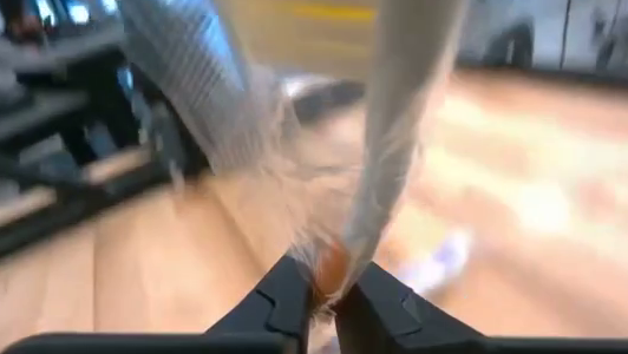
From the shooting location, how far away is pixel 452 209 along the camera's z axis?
12.18 inches

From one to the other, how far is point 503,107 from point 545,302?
0.270m

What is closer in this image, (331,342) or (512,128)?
(331,342)

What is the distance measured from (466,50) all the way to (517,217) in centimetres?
35.9

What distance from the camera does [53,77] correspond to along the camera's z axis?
777mm

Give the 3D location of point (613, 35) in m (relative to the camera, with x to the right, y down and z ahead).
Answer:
(1.986, -0.935, 2.690)

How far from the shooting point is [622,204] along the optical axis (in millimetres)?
274

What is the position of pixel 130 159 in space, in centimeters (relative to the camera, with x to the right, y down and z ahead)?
(-27.2, -2.5, 55.1)

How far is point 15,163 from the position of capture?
38.5 centimetres

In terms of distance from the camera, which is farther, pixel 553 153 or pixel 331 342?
pixel 553 153

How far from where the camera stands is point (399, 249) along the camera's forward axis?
0.933 ft

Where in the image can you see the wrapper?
(390, 118)

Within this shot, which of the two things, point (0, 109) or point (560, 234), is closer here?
point (560, 234)

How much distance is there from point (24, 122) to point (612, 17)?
3.615m

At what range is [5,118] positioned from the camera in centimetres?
72.4

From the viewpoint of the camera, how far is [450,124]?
0.432 metres

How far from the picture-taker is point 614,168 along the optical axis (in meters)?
0.309

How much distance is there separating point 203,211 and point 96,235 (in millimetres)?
126
